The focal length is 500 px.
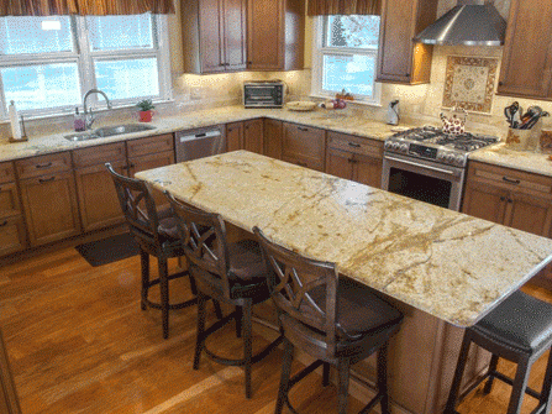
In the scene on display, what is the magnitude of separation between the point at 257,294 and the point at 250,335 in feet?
0.73

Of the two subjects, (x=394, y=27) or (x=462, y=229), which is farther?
(x=394, y=27)

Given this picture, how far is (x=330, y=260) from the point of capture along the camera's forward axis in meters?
2.19

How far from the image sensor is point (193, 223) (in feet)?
8.40

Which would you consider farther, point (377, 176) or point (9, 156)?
point (377, 176)

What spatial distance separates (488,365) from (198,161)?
89.9 inches

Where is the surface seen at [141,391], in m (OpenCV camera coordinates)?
(-0.75, 1.03, 2.79)

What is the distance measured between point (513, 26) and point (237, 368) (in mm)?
3242

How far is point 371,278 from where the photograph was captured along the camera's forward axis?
205 cm

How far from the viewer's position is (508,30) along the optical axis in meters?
3.96

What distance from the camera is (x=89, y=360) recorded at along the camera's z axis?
3.03 metres

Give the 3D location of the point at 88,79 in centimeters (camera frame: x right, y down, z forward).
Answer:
(-184, -125, 494)

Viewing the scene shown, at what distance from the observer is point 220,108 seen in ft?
19.6

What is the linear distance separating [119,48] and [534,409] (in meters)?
4.66

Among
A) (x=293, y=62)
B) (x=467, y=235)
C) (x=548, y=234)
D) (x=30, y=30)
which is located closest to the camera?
(x=467, y=235)

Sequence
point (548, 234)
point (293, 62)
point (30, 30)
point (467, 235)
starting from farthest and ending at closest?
1. point (293, 62)
2. point (30, 30)
3. point (548, 234)
4. point (467, 235)

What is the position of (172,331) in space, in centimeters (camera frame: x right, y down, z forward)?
(-69, 83, 333)

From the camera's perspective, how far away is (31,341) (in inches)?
126

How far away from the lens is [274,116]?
18.3 feet

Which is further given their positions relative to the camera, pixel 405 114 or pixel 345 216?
pixel 405 114

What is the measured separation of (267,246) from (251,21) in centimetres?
406

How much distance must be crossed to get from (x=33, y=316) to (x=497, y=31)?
13.2ft

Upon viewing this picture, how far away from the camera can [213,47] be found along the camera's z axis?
5357mm
